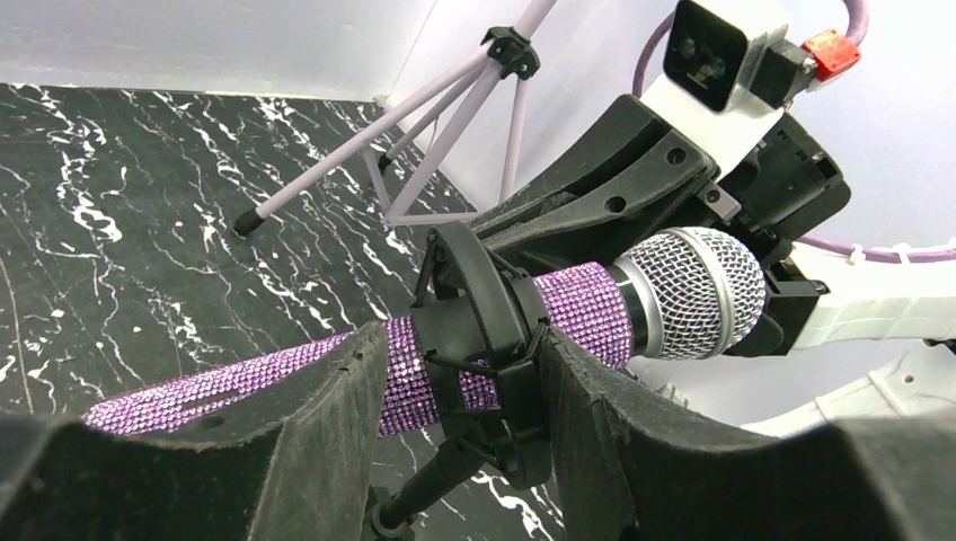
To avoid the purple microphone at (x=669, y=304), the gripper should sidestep left.
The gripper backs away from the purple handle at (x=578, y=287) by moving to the left.
